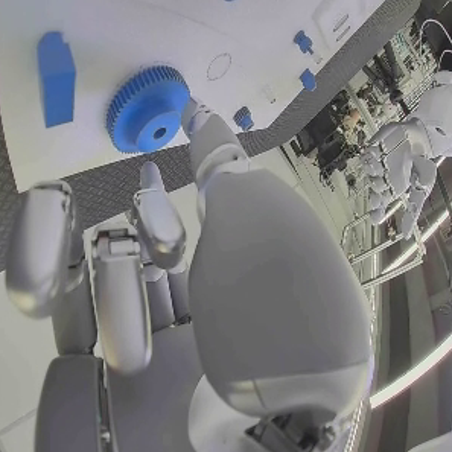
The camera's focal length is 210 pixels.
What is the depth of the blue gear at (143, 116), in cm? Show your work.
Physical span ≈ 5.2 cm
Edge pixels: (132, 153), (160, 66)
Span in the image = sqrt((160 - 132)^2 + (153 - 66)^2) = 91 px
Distance from the camera = focal length * physical span / span in the image = 210 * 5.2 / 91 = 12.0 cm
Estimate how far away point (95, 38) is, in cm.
7.3
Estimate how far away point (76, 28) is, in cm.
6.4
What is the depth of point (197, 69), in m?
0.136
